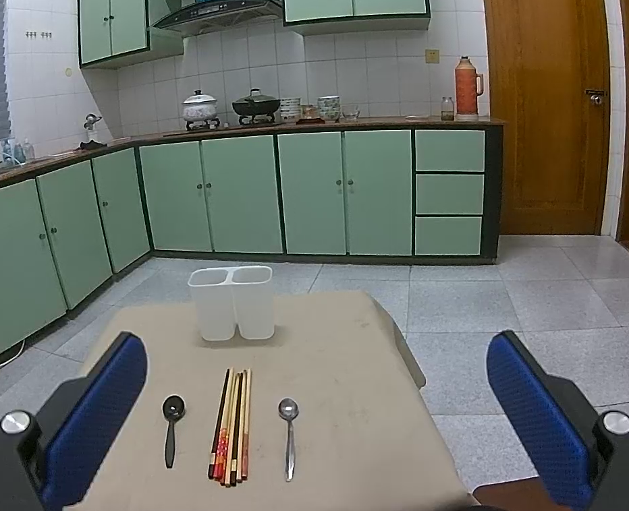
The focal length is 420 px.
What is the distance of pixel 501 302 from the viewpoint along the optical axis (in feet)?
5.885

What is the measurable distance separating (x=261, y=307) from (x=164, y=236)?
204.8cm

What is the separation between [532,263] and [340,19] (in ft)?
5.650

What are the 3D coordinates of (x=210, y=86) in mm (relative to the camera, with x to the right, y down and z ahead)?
(-731, -1173, 2673)

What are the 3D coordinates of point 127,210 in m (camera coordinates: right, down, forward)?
(-1.149, -0.260, 2.355)

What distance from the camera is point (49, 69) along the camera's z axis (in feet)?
6.968

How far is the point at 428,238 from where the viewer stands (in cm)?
218.9

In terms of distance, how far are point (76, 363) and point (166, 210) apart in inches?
49.10

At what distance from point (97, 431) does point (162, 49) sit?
2875 mm

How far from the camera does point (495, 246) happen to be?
211.1 centimetres

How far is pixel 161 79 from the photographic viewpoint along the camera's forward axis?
107.74 inches

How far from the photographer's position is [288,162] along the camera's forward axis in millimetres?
2205

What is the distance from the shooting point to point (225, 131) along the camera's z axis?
2230mm

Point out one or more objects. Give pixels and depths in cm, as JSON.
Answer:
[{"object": "matt beige cloth", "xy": [350, 508], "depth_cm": 41.5}, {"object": "translucent white plastic holder", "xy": [231, 303], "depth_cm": 74.1}, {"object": "shiny metal spoon", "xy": [287, 431], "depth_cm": 54.2}, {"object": "matt black spoon", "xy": [172, 415], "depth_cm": 56.7}]

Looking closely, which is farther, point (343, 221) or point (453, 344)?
point (343, 221)

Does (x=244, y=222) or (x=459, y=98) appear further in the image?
(x=244, y=222)

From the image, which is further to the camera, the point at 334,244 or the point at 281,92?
the point at 281,92

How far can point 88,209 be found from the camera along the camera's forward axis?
2.001 metres
